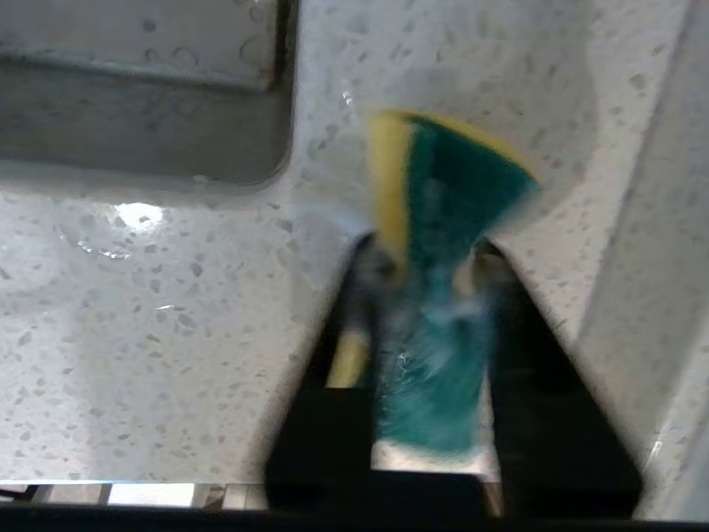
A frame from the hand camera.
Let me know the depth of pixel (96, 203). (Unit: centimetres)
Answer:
13 cm
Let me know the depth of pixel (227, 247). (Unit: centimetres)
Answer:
14 cm
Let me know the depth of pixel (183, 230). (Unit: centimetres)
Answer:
13 cm
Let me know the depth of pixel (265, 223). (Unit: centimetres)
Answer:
14 cm
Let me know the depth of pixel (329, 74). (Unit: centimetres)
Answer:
12 cm
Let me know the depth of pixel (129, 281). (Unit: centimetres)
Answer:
14 cm
